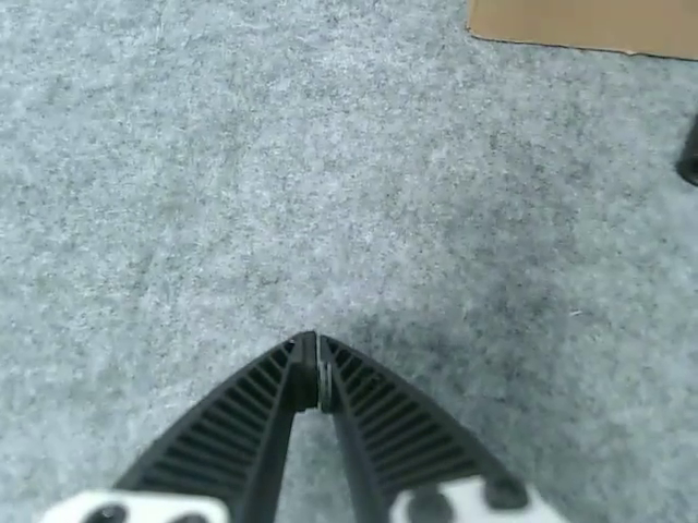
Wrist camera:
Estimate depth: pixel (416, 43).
About 0.203m from the camera.
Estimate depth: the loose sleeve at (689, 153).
About 0.178m from the camera.
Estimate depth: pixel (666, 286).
About 0.169m from the camera.
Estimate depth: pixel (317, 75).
About 0.197m from the camera.
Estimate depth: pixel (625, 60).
About 0.203m from the camera.
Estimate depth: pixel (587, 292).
About 0.168m from the camera.
